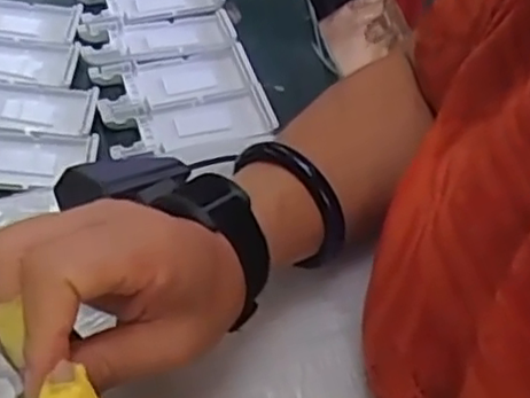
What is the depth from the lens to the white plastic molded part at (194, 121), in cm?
46.0
